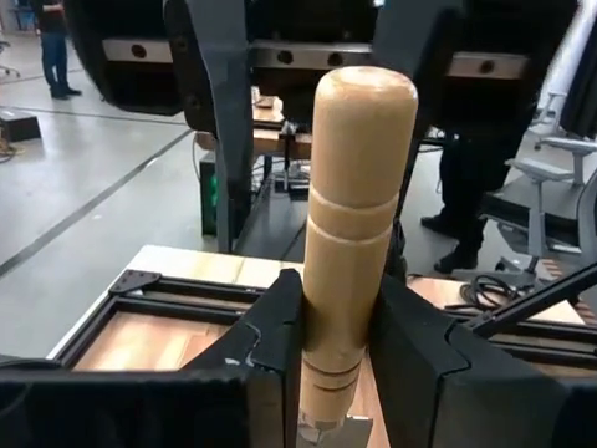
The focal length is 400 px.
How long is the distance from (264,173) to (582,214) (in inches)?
71.18

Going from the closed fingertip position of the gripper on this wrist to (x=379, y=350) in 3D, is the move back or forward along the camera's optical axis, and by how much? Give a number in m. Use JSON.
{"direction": "back", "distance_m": 0.019}

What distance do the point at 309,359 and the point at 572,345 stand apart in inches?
25.72

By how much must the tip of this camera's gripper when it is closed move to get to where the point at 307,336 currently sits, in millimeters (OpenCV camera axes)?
(-7, 4, -23)

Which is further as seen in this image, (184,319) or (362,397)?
(184,319)

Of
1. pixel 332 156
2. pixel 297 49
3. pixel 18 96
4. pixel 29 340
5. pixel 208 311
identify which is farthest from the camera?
pixel 18 96

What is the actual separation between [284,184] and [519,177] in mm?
1569

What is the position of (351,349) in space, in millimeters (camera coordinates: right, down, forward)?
(11, 27, 87)

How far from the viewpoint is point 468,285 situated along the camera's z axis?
2.294ft

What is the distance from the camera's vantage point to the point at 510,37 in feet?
0.524

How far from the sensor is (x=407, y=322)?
0.248ft

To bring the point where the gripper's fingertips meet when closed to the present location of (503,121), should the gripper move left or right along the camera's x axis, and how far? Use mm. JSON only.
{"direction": "right", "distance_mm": 80}

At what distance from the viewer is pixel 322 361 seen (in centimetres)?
8.9

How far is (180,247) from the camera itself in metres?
2.421

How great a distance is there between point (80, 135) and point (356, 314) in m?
4.941

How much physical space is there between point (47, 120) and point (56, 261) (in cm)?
332.3

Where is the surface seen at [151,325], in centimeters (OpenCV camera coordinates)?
(-21.3, 14.6, 57.6)

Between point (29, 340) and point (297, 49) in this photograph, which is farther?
point (29, 340)

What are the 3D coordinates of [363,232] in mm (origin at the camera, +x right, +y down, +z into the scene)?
(11, 1, 68)

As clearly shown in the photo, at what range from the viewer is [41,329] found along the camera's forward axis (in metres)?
1.737

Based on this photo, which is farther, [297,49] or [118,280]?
[118,280]

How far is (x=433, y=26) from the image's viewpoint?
133mm

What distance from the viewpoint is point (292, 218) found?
258.8 cm

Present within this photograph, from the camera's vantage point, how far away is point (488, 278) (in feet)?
2.302

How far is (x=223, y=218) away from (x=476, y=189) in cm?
128.1

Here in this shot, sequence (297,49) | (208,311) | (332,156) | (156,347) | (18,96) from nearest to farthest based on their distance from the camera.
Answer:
(332,156), (297,49), (156,347), (208,311), (18,96)

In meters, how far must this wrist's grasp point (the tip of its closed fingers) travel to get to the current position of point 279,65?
0.103
